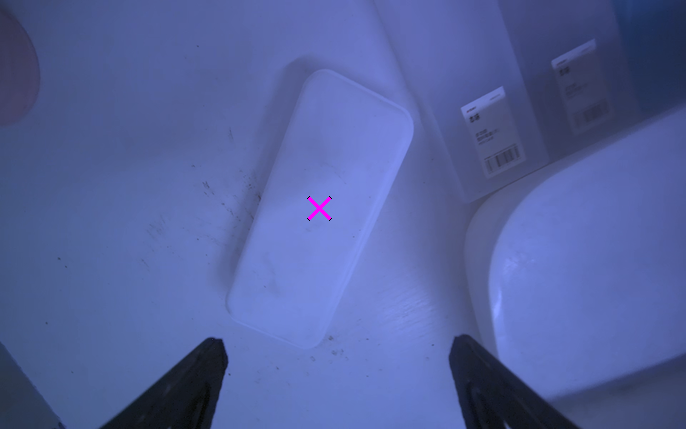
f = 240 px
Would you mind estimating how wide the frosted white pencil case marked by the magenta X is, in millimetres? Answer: 89
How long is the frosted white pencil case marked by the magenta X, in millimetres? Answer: 201
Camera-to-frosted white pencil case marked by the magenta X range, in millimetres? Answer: 187
